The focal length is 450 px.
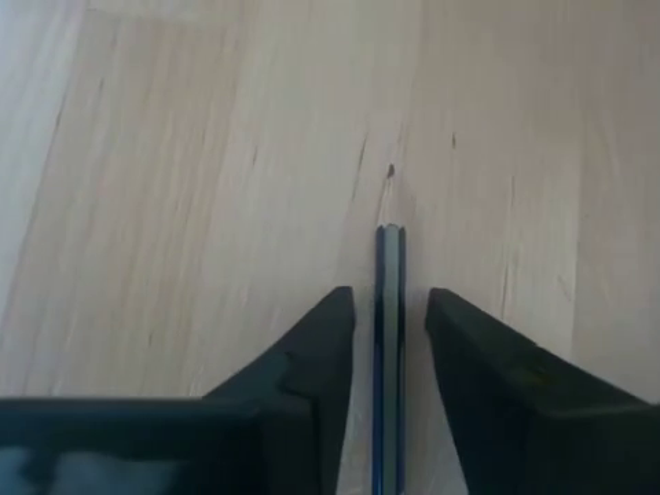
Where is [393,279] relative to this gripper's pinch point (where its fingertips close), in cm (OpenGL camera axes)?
(0.0, 1.1, -0.1)

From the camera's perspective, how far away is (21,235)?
0.115m

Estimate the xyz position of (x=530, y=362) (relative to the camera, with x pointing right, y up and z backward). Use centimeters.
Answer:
(3.2, -1.8, -7.0)

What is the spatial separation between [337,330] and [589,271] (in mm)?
69

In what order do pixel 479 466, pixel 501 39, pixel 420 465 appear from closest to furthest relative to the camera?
pixel 479 466 → pixel 420 465 → pixel 501 39

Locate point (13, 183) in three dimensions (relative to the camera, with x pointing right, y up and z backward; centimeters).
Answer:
(-8.2, 1.7, -11.8)

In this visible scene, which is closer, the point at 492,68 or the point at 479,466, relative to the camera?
the point at 479,466

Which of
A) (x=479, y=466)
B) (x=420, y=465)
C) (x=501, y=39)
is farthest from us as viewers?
(x=501, y=39)

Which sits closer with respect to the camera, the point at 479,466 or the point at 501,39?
the point at 479,466

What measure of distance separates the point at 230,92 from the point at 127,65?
1.17 inches

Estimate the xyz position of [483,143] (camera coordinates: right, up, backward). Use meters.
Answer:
(0.041, 0.028, -0.117)

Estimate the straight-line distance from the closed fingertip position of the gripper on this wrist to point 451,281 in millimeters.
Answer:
18

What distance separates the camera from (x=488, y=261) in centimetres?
11.1

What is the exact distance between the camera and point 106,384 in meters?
0.108

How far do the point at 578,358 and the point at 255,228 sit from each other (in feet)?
0.283

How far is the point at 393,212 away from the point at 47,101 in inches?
3.84

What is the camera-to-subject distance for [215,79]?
0.122 metres

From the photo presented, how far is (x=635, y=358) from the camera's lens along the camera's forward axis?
0.105 m

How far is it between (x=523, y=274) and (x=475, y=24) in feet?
0.236

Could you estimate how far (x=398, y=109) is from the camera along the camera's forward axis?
0.120 meters

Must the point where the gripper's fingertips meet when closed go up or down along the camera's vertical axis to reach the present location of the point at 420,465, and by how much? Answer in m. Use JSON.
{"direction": "down", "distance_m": 0.032}

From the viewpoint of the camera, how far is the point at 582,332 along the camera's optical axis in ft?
0.351

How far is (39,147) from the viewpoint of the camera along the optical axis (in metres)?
0.120

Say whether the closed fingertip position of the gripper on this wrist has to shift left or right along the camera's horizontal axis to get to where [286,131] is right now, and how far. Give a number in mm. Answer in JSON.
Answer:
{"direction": "left", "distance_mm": 27}

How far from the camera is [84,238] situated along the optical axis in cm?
11.5

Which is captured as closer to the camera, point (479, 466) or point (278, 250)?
point (479, 466)

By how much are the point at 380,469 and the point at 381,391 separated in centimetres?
1.7
